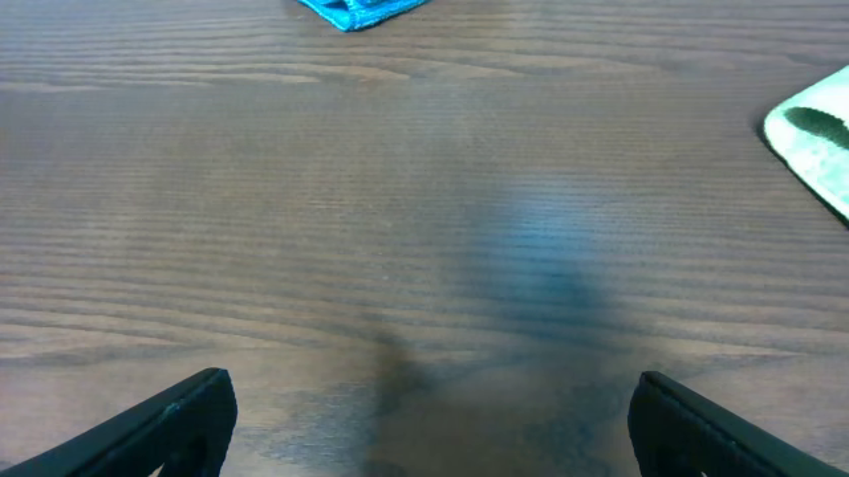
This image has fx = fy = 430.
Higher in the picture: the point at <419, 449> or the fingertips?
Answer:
The fingertips.
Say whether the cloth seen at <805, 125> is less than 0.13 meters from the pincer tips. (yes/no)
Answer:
No.
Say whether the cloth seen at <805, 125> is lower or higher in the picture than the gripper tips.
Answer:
Higher.
